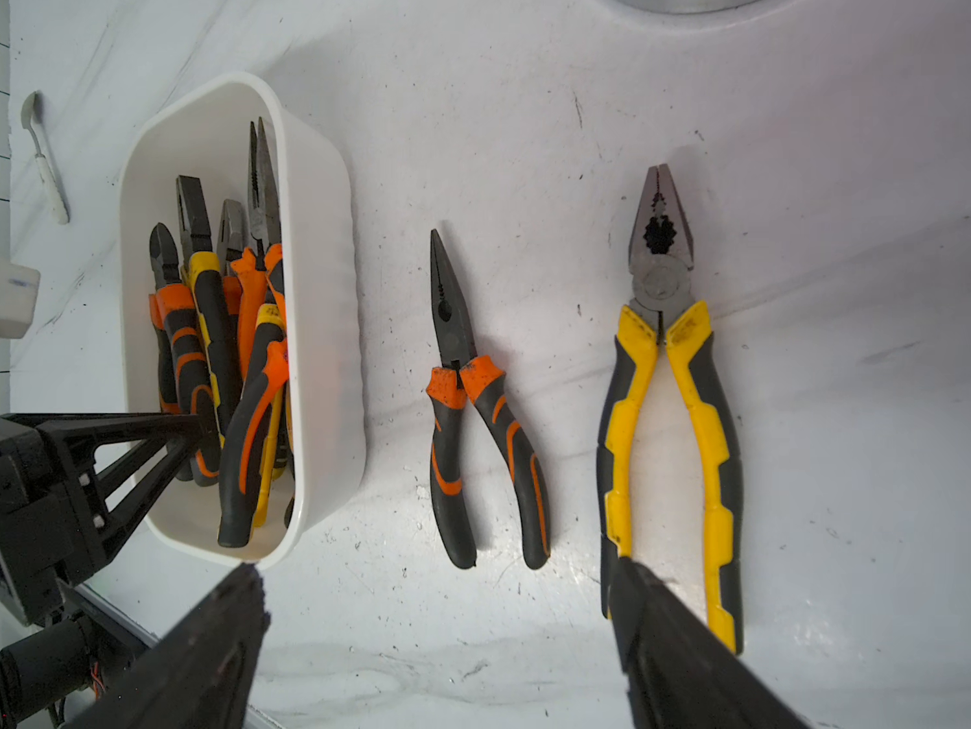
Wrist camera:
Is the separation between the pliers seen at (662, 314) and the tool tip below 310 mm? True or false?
True.
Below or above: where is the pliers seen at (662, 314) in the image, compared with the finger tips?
Above.
